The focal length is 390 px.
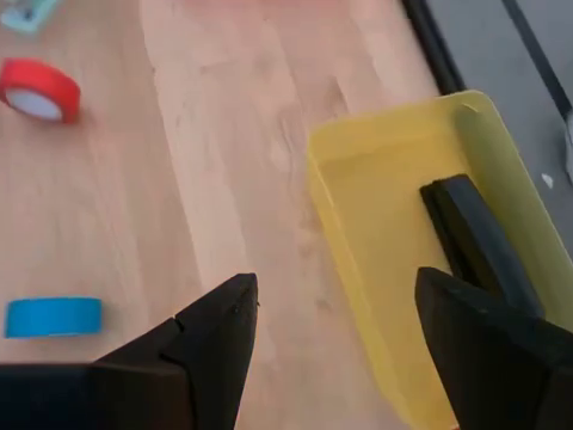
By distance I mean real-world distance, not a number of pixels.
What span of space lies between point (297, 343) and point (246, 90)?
25.8cm

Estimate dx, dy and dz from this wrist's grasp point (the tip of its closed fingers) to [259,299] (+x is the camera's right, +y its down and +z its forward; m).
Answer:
(-0.038, 0.056, 0.237)

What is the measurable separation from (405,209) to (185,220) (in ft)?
0.70

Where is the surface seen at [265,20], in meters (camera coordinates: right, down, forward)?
(-0.023, -0.218, 0.437)

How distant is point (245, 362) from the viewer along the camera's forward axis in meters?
0.09

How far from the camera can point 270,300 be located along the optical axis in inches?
13.62

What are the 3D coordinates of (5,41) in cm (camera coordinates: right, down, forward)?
(-28.0, -17.3, 39.3)

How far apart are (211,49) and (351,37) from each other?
0.16 metres

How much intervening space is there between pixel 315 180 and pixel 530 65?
1.60 m

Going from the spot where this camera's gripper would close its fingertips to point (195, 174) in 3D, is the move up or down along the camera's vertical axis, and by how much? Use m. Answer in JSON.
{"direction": "up", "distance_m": 0.058}

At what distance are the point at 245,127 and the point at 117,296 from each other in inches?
7.83

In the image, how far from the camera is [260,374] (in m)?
0.33

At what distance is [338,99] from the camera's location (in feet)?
1.37

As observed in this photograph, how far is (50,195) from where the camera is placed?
1.161ft

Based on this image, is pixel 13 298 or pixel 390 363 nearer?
pixel 390 363

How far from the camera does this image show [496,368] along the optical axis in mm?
68

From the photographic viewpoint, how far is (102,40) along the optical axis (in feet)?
1.33

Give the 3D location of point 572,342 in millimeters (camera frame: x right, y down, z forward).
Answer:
(48, 21, 63)

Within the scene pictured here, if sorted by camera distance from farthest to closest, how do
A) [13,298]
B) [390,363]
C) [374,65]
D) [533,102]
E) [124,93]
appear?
[533,102]
[374,65]
[124,93]
[13,298]
[390,363]

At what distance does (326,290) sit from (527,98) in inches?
58.86

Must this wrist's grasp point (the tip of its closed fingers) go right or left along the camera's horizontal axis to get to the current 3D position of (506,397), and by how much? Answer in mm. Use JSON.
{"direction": "right", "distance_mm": 24}

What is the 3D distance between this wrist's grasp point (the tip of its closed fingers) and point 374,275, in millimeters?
265

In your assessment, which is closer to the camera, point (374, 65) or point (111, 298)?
point (111, 298)

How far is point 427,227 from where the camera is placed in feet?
1.26

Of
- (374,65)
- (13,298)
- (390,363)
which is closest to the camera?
(390,363)

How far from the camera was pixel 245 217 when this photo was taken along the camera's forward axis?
36.7 cm

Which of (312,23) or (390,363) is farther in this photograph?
(312,23)
